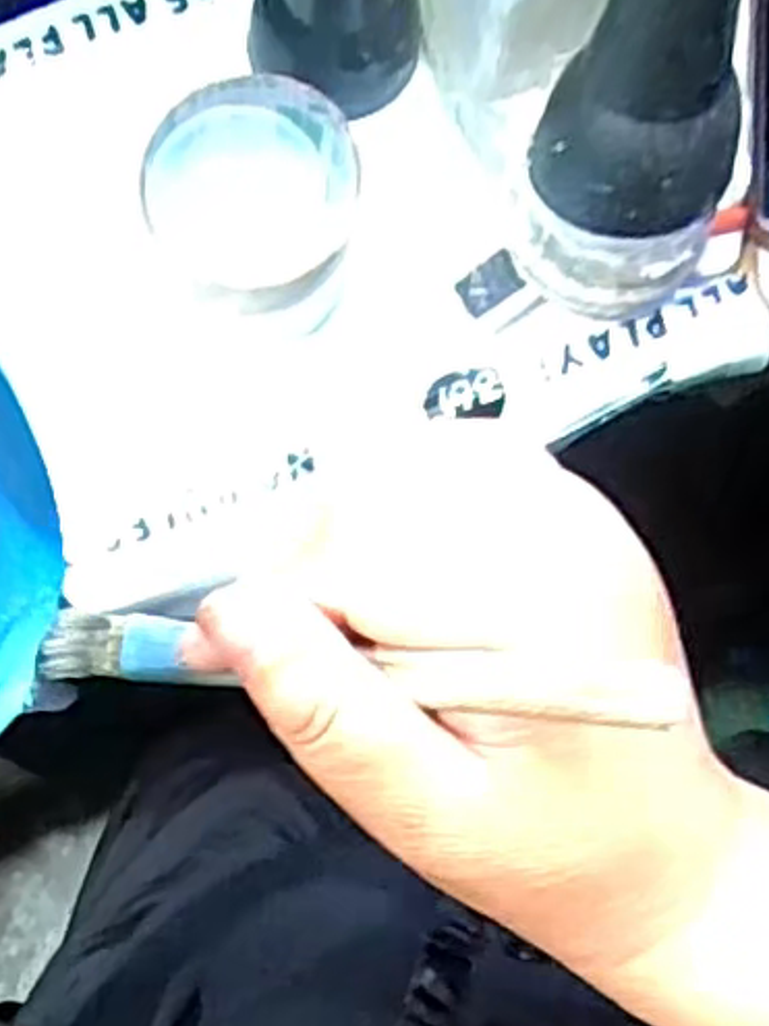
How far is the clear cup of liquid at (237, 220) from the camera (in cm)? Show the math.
Opposite edges: (248, 74), (248, 329)
True size ≈ 9.9 cm
Apparent size = 329 - 74 = 255 px
Focal length ≈ 1200 px
Distance = focal length · true size / apparent size = 1200 · 9.9 / 255 = 46.6 cm
